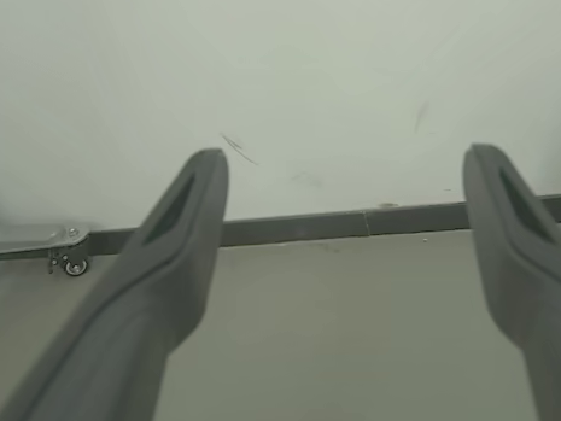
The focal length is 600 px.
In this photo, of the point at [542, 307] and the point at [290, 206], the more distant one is the point at [290, 206].
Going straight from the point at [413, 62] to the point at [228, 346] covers 457 millimeters.
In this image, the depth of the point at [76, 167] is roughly 997 millimeters.
